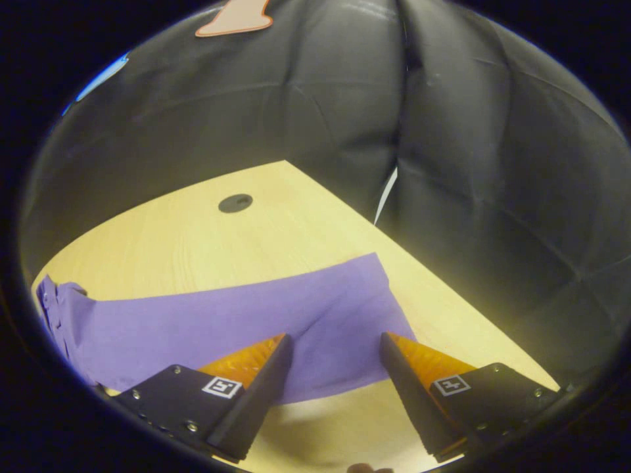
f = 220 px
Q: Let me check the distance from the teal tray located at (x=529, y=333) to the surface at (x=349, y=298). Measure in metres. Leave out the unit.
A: not in view
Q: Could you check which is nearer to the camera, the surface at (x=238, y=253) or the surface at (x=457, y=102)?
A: surface at (x=238, y=253)
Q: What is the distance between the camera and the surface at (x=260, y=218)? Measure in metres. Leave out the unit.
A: 0.269
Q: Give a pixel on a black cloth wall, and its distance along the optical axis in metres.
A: (x=494, y=197), 0.310 metres
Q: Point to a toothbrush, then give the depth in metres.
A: toothbrush not visible
